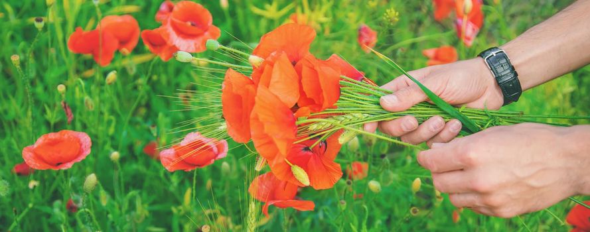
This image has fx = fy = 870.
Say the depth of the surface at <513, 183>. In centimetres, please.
78.4 cm.
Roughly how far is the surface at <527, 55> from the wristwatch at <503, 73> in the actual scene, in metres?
0.037 m.
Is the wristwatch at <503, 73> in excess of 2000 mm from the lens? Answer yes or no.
No.
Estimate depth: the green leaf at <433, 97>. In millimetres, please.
844 mm.
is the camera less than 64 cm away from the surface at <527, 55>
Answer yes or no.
No.
